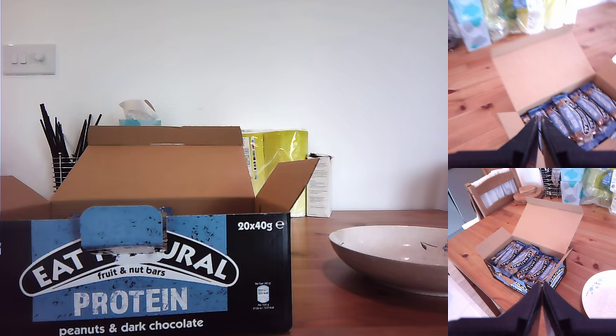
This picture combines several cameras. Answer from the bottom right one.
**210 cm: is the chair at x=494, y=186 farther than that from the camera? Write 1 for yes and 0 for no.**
0

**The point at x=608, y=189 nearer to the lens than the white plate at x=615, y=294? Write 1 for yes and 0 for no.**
0

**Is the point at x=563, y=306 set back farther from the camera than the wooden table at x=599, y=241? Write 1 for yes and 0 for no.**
0

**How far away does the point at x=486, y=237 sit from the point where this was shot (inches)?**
Around 31.0 in.

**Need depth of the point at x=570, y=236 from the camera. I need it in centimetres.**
Around 47.9 cm.

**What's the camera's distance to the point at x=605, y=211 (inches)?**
Around 29.3 in.

